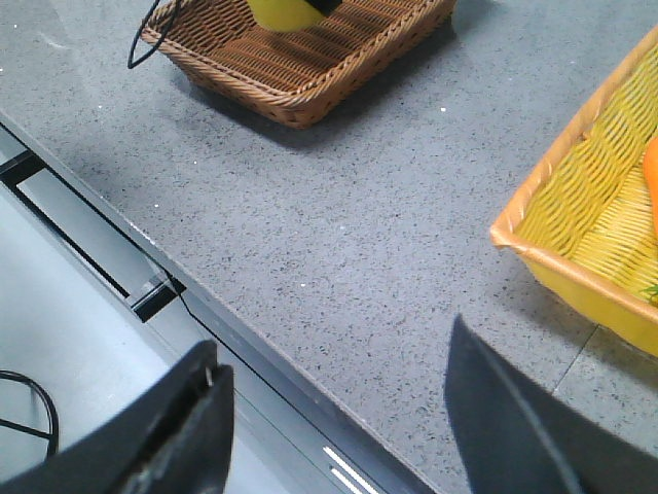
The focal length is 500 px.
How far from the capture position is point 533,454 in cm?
7.1

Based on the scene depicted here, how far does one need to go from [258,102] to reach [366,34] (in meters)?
0.201

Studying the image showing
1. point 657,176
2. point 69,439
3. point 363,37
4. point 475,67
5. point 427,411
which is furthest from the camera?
point 69,439

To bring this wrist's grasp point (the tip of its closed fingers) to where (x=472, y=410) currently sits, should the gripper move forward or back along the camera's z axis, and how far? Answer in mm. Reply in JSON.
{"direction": "back", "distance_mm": 19}

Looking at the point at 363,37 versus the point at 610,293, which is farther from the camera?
the point at 363,37

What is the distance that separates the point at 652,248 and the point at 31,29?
766mm

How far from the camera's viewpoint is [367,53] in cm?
46.0

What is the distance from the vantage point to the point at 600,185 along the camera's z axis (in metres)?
0.384

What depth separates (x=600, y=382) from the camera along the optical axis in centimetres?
31.6

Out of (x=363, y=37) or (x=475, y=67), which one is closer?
(x=475, y=67)

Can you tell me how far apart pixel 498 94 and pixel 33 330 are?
4.714ft

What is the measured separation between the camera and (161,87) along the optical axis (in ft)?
1.876

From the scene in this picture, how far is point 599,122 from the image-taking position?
38.9 cm

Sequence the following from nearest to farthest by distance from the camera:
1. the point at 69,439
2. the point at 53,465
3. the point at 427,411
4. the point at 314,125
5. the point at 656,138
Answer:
the point at 53,465 < the point at 427,411 < the point at 656,138 < the point at 314,125 < the point at 69,439

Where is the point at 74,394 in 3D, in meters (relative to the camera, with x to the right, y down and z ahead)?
(-0.647, 0.411, 1.316)

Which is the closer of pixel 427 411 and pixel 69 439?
pixel 427 411

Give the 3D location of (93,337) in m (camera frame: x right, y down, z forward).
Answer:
(-0.648, 0.283, 1.420)

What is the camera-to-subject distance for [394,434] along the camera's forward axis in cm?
30.7

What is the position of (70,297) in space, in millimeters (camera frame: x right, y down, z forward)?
(-757, 186, 1513)

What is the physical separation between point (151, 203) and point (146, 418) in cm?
39.9

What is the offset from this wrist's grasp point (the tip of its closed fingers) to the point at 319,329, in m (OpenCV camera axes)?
(-0.008, 0.035, 0.241)

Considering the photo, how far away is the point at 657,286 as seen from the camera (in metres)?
0.335

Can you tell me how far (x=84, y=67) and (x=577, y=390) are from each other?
24.14 inches

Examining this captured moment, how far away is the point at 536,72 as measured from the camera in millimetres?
530

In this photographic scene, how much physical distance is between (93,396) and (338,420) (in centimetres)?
118.5

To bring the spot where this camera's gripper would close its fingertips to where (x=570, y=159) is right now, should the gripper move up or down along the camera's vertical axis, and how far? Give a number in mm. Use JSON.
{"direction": "up", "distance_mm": 85}

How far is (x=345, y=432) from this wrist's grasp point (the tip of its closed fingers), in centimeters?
23.6
